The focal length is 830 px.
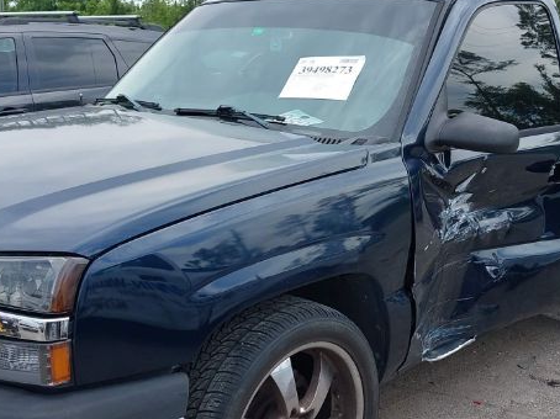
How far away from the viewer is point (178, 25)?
159 inches

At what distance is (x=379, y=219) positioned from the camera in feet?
9.09

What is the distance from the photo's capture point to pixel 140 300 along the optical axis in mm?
2143

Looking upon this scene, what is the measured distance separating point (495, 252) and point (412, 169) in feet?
2.26

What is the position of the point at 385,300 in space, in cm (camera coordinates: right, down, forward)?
(37, 32, 287)

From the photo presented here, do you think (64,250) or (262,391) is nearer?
(64,250)

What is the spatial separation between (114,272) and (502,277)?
1876 millimetres

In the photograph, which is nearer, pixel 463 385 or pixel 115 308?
pixel 115 308

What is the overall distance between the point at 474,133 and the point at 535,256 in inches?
35.8

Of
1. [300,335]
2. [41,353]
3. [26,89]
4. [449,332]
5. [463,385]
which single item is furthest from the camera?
[26,89]

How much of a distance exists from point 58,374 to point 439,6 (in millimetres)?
2127

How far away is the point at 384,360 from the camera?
300 centimetres

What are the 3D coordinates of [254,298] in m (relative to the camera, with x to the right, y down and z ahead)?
(-0.07, 0.26, 2.38)

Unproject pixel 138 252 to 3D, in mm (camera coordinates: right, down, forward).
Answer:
(-371, 112, 2153)

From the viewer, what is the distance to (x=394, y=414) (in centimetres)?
378

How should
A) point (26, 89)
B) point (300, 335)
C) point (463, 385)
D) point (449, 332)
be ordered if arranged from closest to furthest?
1. point (300, 335)
2. point (449, 332)
3. point (463, 385)
4. point (26, 89)

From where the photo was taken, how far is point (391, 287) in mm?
2882

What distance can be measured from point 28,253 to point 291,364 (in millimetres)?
965

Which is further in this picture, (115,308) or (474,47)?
(474,47)

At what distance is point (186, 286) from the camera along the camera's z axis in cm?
221

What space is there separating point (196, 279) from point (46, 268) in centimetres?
40

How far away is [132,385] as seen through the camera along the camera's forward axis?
2.16m

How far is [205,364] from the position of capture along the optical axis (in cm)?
235
